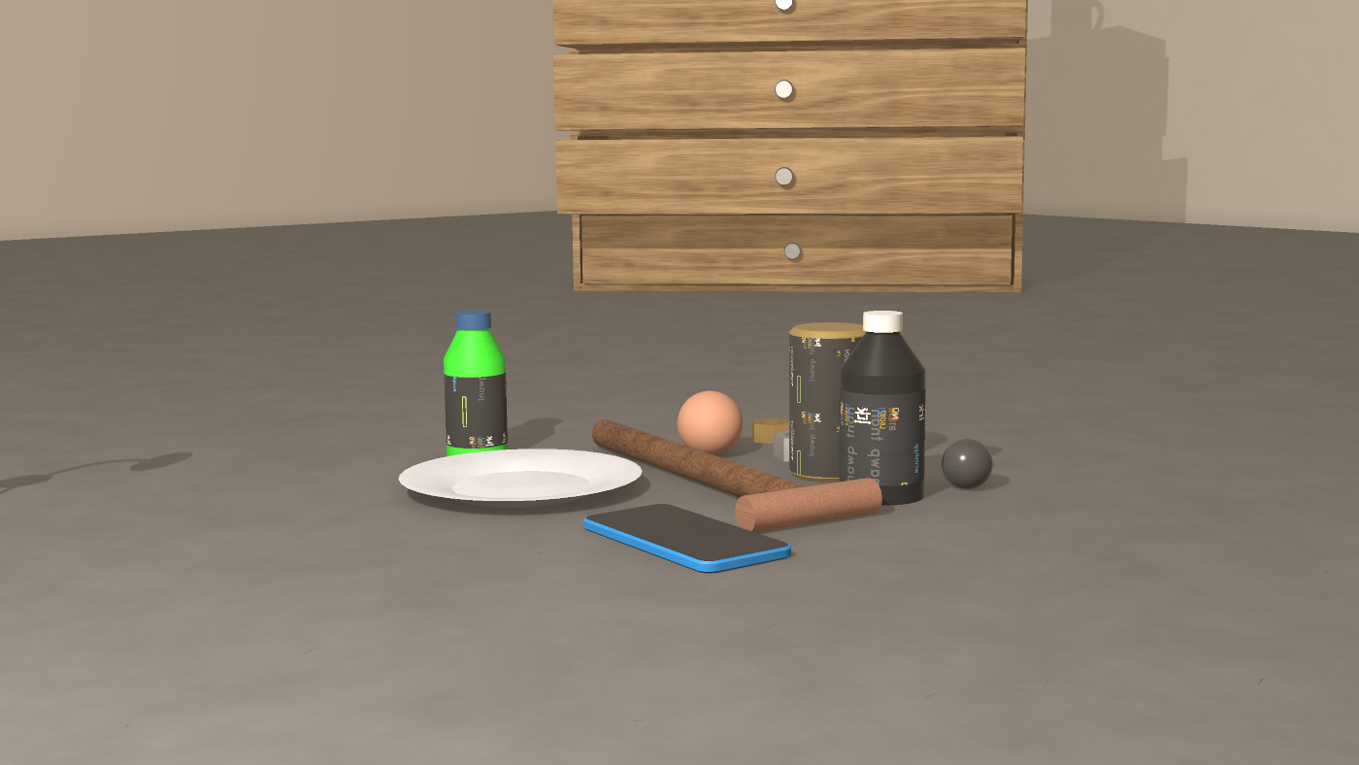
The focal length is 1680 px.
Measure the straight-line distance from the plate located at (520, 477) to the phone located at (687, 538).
0.26 m
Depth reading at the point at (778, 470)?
1.39 m
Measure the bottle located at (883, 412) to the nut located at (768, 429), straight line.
0.26 m
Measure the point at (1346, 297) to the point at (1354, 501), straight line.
1.42 m
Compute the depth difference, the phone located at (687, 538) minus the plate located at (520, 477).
-0.22 m
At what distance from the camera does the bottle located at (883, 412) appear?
1.26 m
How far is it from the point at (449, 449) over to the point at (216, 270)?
1.93 m
